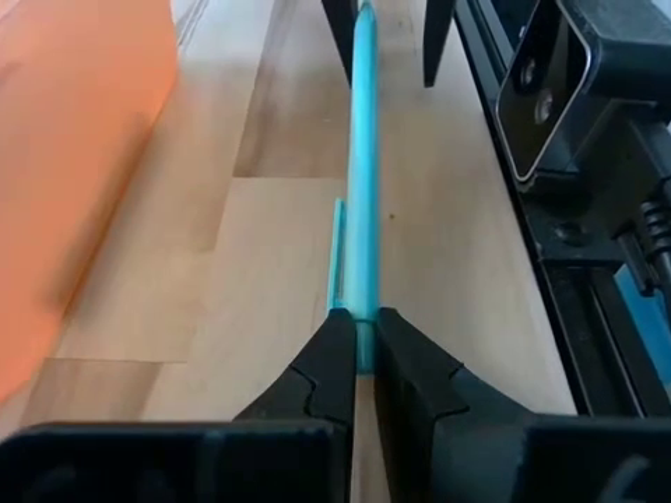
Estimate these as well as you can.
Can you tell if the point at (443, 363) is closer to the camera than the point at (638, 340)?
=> yes
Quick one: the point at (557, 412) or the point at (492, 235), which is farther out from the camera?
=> The farther one is the point at (492, 235).
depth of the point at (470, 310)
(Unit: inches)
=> 5.0in from the camera.
